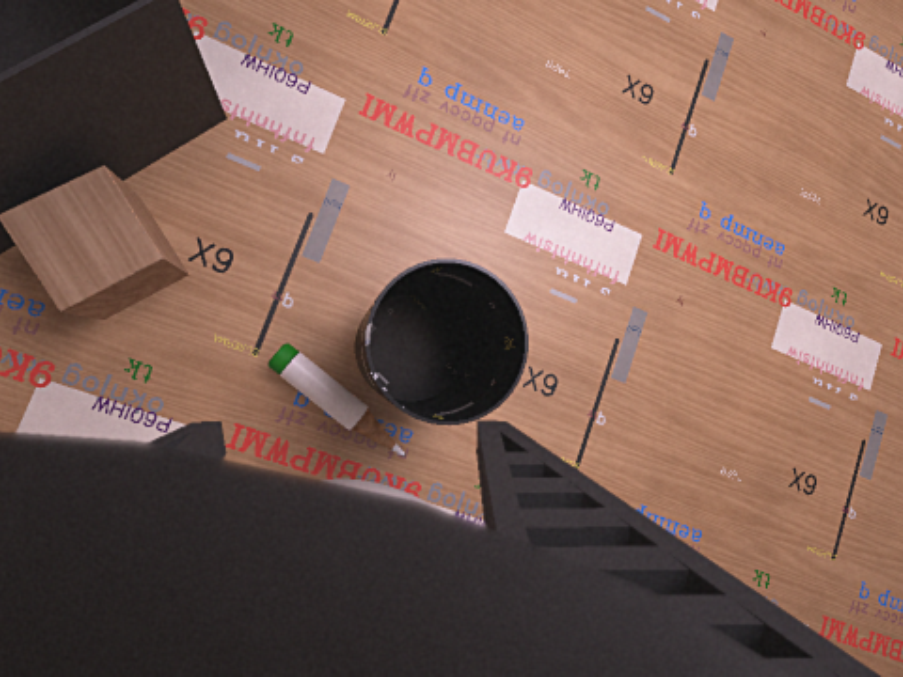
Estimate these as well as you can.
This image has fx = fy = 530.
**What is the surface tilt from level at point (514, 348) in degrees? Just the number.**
89

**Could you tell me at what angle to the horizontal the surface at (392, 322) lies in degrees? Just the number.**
0

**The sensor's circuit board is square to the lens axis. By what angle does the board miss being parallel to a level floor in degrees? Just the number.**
13

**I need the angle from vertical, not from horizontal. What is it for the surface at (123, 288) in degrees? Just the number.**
1

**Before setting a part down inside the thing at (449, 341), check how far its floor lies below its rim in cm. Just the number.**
9

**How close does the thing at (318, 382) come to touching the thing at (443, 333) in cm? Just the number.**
1

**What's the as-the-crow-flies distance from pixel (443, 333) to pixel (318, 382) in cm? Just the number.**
7

